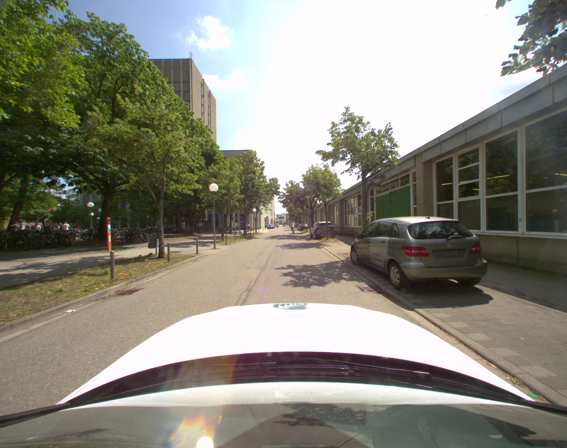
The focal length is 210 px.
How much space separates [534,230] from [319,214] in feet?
127

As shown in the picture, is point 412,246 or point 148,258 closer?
point 412,246

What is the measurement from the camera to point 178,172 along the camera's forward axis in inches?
394

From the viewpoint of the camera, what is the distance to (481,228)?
7.31 m

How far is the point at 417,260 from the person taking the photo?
14.2 ft

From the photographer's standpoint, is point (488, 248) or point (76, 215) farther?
point (76, 215)

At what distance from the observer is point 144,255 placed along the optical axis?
33.7 ft

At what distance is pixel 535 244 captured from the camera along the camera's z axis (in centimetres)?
566

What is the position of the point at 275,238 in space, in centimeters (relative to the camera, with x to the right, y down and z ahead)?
(-127, 164, 2172)

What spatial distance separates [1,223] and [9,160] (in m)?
33.5

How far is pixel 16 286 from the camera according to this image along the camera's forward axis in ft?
16.7

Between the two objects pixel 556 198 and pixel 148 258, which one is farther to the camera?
pixel 148 258

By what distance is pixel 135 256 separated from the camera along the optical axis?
9829 millimetres

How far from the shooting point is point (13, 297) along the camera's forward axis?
4291 mm

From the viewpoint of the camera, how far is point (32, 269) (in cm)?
695

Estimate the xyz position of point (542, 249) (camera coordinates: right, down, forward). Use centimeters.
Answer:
(661, 68, 549)

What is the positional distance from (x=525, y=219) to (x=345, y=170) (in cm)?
568

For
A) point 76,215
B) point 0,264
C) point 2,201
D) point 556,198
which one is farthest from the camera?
point 76,215

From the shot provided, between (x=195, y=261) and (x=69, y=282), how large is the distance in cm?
416

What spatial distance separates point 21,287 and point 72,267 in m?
2.53

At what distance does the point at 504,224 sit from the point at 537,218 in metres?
1.12

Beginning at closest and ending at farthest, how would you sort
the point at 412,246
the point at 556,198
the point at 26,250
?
1. the point at 412,246
2. the point at 556,198
3. the point at 26,250

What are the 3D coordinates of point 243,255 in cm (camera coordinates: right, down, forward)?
(-223, 161, 1067)
